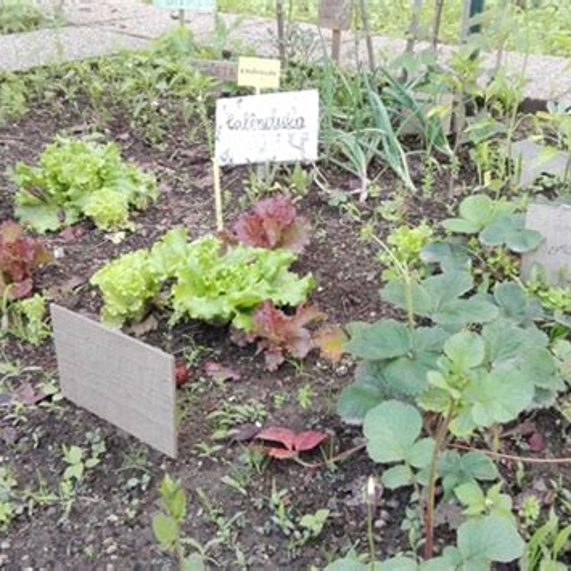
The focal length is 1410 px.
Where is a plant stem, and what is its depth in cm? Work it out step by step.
Location: (431, 484)
Opposite edges: (425, 558), (451, 401)
Apparent size = √((451 - 425)² + (558 - 401)²) = 159 px
Physical size ≈ 17.9 cm
Distance = focal length × physical size / apparent size = 1410 × 17.9 / 159 = 158.7 cm
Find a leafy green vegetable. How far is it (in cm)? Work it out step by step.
Location: (81, 187)
Opposite edges: (16, 193), (155, 184)
Apparent size = √((155 - 16)² + (193 - 184)²) = 139 px
Physical size ≈ 22.6 cm
Distance = focal length × physical size / apparent size = 1410 × 22.6 / 139 = 229.3 cm
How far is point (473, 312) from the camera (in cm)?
172.3
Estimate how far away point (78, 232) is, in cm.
227.4
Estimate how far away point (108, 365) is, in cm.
173.9
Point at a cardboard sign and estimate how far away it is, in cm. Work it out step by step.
Location: (116, 378)
Opposite edges: (50, 311), (176, 435)
Apparent size = √((176 - 50)² + (435 - 311)²) = 177 px
Physical size ≈ 21.7 cm
Distance = focal length × physical size / apparent size = 1410 × 21.7 / 177 = 172.9 cm
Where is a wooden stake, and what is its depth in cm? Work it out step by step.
Location: (217, 197)
Opposite edges: (214, 158), (221, 230)
Apparent size = √((221 - 214)² + (230 - 158)²) = 72 px
Physical size ≈ 11.3 cm
Distance = focal length × physical size / apparent size = 1410 × 11.3 / 72 = 221.3 cm
